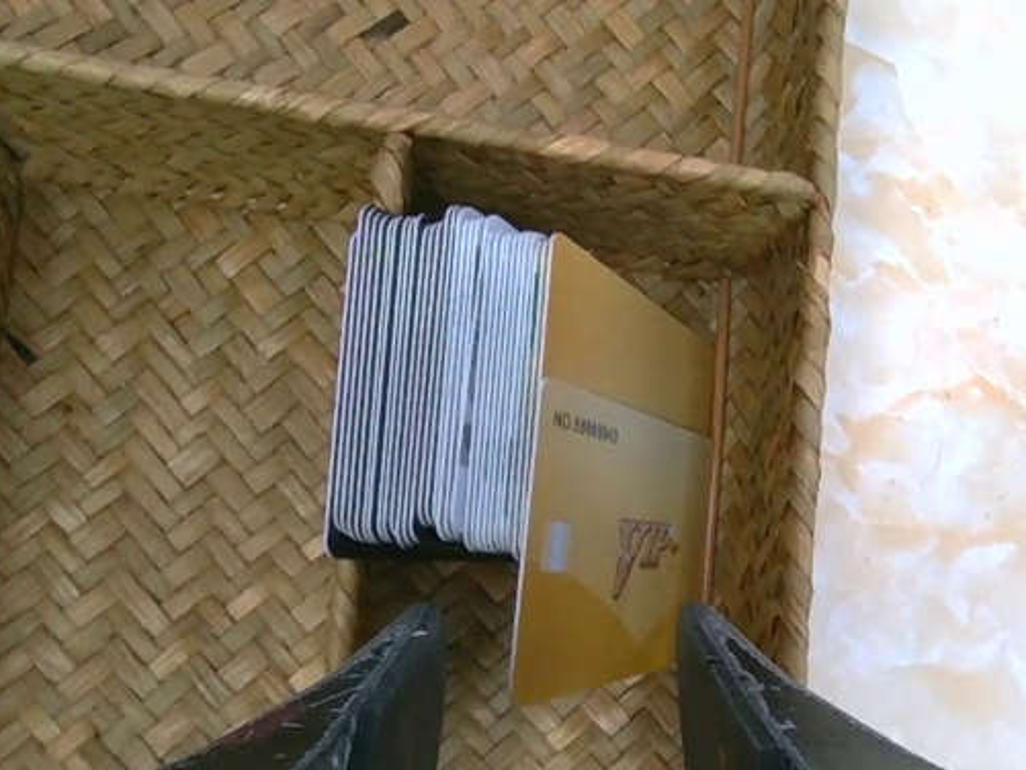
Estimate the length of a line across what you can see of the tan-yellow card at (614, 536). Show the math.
Actual size ≈ 5.4 cm
Opposite edges: (600, 684), (628, 407)
Apparent size = √((628 - 600)² + (684 - 407)²) = 278 px
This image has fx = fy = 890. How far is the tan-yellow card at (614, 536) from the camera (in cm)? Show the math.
Distance = focal length · actual size / apparent size = 890 · 5.4 / 278 = 17.3 cm
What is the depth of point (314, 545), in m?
0.204
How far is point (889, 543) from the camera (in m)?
0.232
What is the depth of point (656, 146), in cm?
22.4
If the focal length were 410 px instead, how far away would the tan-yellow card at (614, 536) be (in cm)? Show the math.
Distance = focal length · actual size / apparent size = 410 · 5.4 / 278 = 8.0 cm
